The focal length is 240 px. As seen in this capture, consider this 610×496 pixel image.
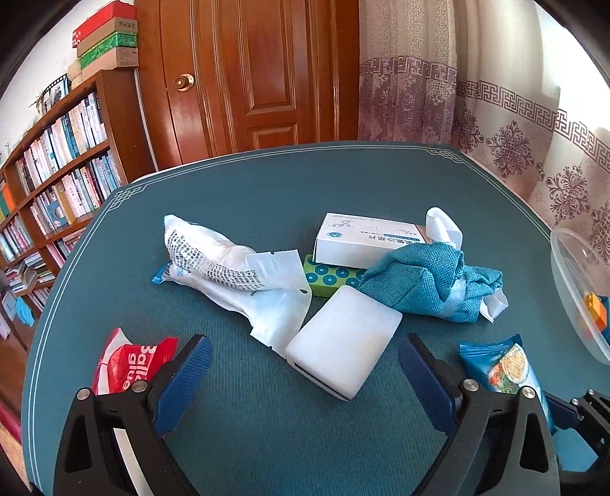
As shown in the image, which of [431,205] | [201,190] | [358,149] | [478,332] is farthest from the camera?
[358,149]

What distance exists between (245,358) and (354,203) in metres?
0.199

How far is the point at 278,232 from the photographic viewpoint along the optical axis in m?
0.226

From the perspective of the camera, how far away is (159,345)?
0.402ft

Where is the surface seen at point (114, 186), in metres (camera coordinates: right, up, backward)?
(-0.744, 0.320, -0.642)

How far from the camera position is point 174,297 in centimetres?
17.6

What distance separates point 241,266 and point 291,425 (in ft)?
0.326

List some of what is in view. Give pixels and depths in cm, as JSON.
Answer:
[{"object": "white sponge block", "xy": [343, 351], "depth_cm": 11.9}, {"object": "crumpled white plastic bag", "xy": [229, 267], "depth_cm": 13.9}, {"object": "white medicine box", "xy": [366, 240], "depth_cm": 16.4}, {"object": "green dotted box", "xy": [332, 278], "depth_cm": 16.7}, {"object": "red packet", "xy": [126, 362], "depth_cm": 11.2}, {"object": "counter", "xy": [267, 420], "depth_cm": 11.6}]

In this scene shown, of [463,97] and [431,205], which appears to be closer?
[431,205]

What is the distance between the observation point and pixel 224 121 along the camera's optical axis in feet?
2.356

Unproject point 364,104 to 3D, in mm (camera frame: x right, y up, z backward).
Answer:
(191, 545, -628)

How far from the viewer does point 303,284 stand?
0.144 metres

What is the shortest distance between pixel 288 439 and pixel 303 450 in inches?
0.44

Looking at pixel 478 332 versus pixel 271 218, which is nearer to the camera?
pixel 478 332

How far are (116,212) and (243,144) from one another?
0.645 metres

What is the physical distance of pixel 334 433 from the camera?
0.110 meters

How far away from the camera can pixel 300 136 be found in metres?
0.824

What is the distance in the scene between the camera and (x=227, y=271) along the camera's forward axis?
0.457ft
